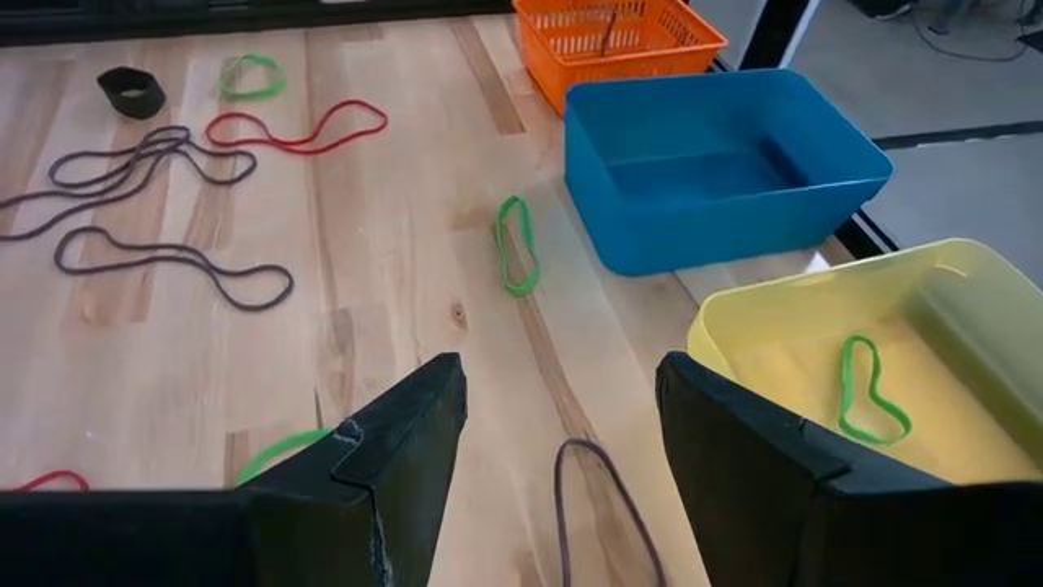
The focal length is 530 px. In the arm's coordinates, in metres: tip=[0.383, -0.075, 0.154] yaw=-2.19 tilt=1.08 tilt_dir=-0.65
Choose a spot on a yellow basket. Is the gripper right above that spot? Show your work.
Yellow basket: at (939, 300)
Going straight down, the gripper lands at: (525, 573)
Gap right in the picture ≈ 0.242 m
Gap up in the picture ≈ 0.139 m
Picture right, in the arm's axes = (cos(yaw), sin(yaw)) = (cos(-2.19), sin(-2.19)) = (-0.580, -0.814)
Picture up, in the arm's axes = (-sin(yaw), cos(yaw)) = (0.814, -0.580)
Move = gap right * picture right + gap up * picture up = 0.242 * (-0.580, -0.814) + 0.139 * (0.814, -0.580) = (-0.027, -0.278) m
Target = tip + move = (0.383, -0.075) + (-0.027, -0.278) = (0.356, -0.353) m
Distance to move = sqrt((-0.027)^2 + (-0.278)^2) = 0.279 m
Lined up (within 0.02 m)? 0.279 >= 0.02, so no
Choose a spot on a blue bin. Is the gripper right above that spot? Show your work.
Blue bin: at (722, 168)
Going straight down, the gripper lands at: (525, 573)
Gap right in the picture ≈ 0.155 m
Gap up in the picture ≈ 0.286 m
Picture right, in the arm's axes = (cos(yaw), sin(yaw)) = (cos(-2.19), sin(-2.19)) = (-0.580, -0.814)
Picture up, in the arm's axes = (-sin(yaw), cos(yaw)) = (0.814, -0.580)
Move = gap right * picture right + gap up * picture up = 0.155 * (-0.580, -0.814) + 0.286 * (0.814, -0.580) = (0.143, -0.292) m
Target = tip + move = (0.383, -0.075) + (0.143, -0.292) = (0.526, -0.367) m
Distance to move = sqrt(0.143^2 + (-0.292)^2) = 0.325 m
Lined up (within 0.02 m)? 0.325 >= 0.02, so no
